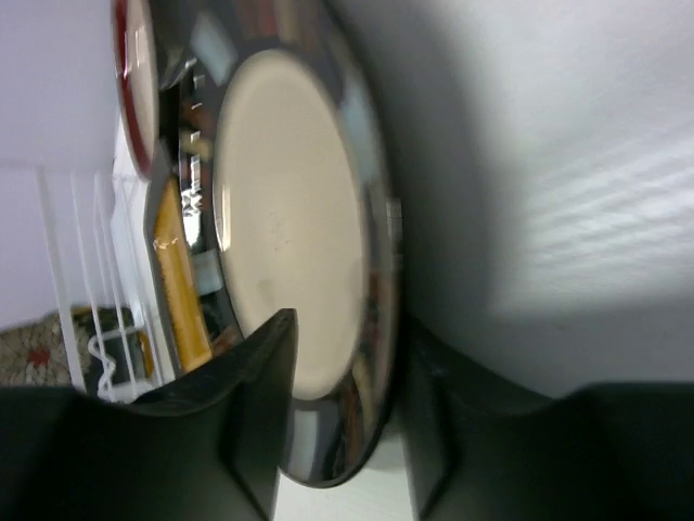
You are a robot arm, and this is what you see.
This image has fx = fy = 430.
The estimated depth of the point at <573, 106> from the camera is 8.8 centimetres.
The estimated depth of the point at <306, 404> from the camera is 19.3 centimetres.
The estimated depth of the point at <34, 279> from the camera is 79.8 centimetres.
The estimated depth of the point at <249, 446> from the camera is 7.9 centimetres.
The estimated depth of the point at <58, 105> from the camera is 67.7 centimetres.
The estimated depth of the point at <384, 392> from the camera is 12.8 centimetres.
